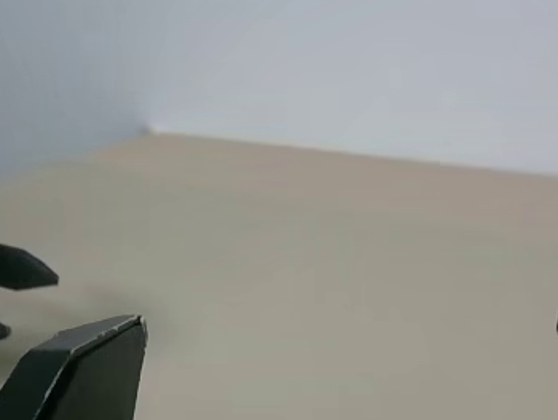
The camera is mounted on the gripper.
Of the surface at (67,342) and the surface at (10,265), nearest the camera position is the surface at (67,342).
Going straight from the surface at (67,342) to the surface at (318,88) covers 76 cm.
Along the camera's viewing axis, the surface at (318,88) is 82 cm out.
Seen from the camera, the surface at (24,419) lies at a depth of 6 cm.
